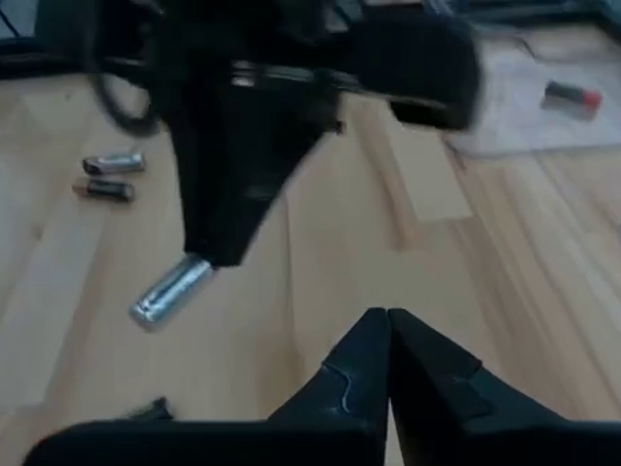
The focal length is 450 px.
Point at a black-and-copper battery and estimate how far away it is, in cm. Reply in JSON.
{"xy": [108, 164], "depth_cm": 37.3}
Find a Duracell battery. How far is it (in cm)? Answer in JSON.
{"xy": [95, 188], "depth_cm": 35.2}
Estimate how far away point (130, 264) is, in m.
0.306
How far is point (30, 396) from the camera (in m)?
0.242
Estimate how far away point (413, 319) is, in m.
0.098
